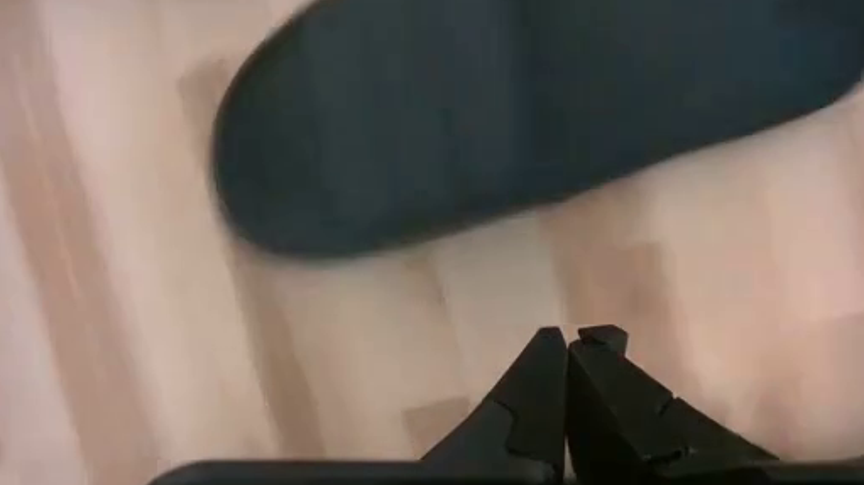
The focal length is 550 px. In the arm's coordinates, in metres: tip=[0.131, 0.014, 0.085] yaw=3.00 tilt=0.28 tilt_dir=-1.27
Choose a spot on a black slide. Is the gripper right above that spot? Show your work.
Black slide: at (506, 71)
Going straight down, the gripper lands at: (571, 272)
Offset right in the image ≈ -0.024 m
Offset up in the image ≈ 0.073 m
Image right, in the arm's axes = (cos(yaw), sin(yaw)) = (cos(3.00), sin(3.00)) = (-0.990, 0.141)
Image up, in the arm's axes = (-sin(yaw), cos(yaw)) = (-0.141, -0.990)
Move = offset right * image right + offset up * image up = -0.024 * (-0.990, 0.141) + 0.073 * (-0.141, -0.990) = (0.013, -0.076) m
Goal = tip + move = (0.131, 0.014) + (0.013, -0.076) = (0.144, -0.062) m
Length of the move = sqrt(0.013^2 + (-0.076)^2) = 0.077 m
Lined up (within 0.02 m)? 0.077 >= 0.02, so no
